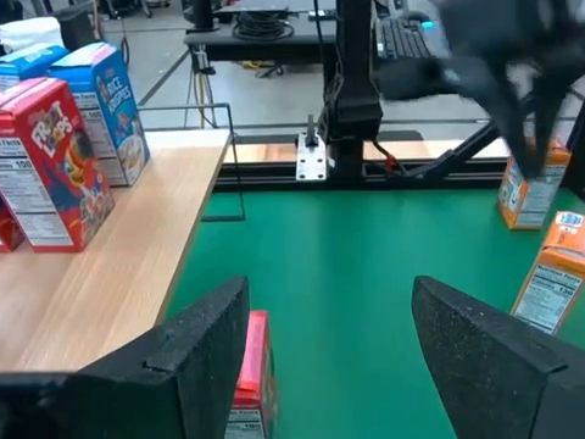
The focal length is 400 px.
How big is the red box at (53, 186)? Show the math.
Actual size ≈ 12.6 cm
Opposite edges: (6, 90), (83, 245)
Size in pixels = sqrt((83 - 6)^2 + (245 - 90)^2) = 173 px
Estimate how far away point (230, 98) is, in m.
3.20
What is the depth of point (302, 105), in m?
3.03
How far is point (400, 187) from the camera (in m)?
0.64
